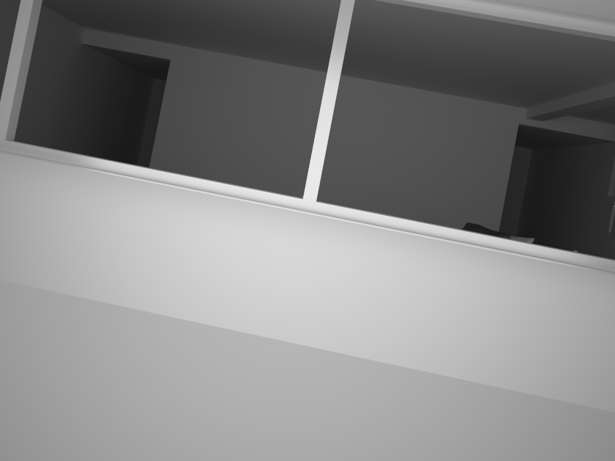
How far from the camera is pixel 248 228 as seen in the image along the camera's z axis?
4.20 m

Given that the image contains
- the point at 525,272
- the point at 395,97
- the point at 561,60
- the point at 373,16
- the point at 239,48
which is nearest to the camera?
the point at 525,272

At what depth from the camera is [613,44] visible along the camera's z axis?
495cm

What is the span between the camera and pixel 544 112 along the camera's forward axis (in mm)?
8431

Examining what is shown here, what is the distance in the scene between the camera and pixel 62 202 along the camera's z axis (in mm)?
4230

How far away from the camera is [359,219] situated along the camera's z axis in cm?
384

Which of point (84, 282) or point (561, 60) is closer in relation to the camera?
point (84, 282)

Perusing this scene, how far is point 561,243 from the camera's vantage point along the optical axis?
10865mm

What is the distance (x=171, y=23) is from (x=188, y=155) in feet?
7.78

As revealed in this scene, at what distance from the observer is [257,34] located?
7278 mm

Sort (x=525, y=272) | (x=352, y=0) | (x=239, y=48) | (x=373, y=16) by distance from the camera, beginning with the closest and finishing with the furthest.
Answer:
(x=352, y=0)
(x=525, y=272)
(x=373, y=16)
(x=239, y=48)

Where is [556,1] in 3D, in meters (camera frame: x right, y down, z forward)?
(1.58, -1.44, 3.97)

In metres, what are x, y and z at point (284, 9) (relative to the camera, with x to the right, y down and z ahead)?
(-0.21, -2.04, 5.80)

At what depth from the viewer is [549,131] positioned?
9.58 m

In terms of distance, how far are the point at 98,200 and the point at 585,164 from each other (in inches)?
333

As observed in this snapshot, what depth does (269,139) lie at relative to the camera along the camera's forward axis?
31.1 ft

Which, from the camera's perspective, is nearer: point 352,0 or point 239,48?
point 352,0

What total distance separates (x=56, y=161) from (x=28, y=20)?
91 centimetres

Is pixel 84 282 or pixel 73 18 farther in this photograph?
pixel 73 18

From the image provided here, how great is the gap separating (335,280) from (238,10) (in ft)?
10.8

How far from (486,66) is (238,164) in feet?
13.5

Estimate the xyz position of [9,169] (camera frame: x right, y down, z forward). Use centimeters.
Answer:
(-198, -40, 422)

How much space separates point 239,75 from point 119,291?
19.0 ft
